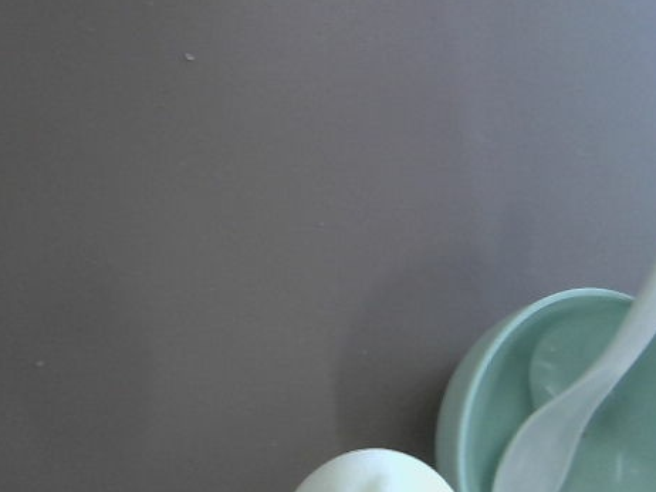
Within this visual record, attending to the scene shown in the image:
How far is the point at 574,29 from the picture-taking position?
375 millimetres

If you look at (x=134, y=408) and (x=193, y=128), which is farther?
(x=193, y=128)

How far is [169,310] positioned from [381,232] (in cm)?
10.5

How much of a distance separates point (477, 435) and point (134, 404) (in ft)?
0.500

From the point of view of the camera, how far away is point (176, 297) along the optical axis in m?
0.280

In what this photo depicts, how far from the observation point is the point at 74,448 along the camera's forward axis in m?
0.258

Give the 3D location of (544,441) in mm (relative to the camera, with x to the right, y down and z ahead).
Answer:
(98, 88, 296)

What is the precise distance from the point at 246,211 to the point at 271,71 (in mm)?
68

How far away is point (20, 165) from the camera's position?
0.270 m

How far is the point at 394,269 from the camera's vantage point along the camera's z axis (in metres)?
0.315

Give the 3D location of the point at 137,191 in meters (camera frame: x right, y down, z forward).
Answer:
(-0.081, -0.023, 0.282)

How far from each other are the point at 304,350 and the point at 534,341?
0.357ft

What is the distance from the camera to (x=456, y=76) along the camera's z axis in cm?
34.4

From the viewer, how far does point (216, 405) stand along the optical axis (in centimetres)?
27.8

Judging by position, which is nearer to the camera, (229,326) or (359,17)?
(229,326)

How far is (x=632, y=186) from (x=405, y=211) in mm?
144

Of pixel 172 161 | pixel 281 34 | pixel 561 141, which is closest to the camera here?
pixel 172 161

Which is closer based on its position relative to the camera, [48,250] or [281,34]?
[48,250]

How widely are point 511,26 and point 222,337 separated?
229mm

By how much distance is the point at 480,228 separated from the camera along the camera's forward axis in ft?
1.095

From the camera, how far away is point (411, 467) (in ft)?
0.521

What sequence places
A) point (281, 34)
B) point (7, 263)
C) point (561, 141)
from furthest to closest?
1. point (561, 141)
2. point (281, 34)
3. point (7, 263)

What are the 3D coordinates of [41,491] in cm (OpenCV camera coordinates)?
(-11.0, 9.4, 25.2)
